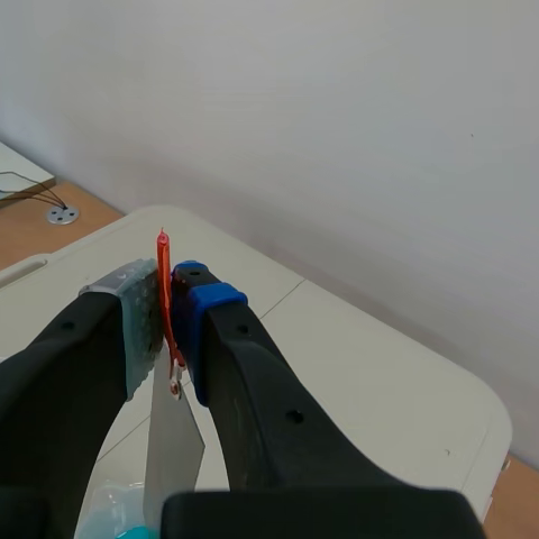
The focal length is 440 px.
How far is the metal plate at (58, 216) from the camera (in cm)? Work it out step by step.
Real size ≈ 7.3 cm
Opposite edges: (46, 215), (78, 215)
Apparent size = 78 − 46 = 32 px
Depth = focal length × real size ÷ apparent size = 440 × 7.3 ÷ 32 = 100.4 cm
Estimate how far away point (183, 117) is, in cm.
78.4
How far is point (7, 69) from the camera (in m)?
1.075
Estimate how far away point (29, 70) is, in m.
1.013
